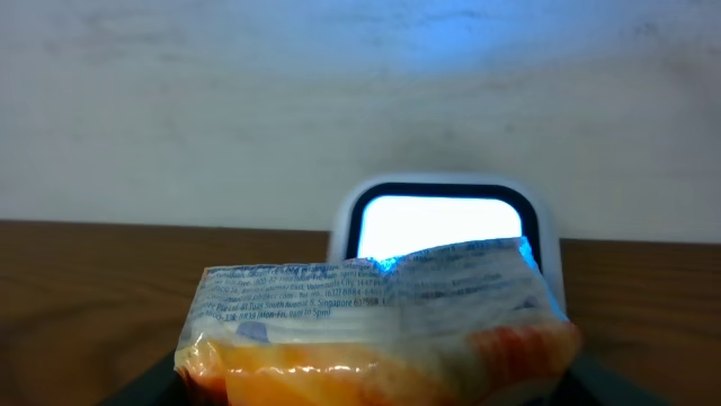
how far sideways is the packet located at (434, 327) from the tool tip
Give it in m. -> I'd say 0.013 m right.
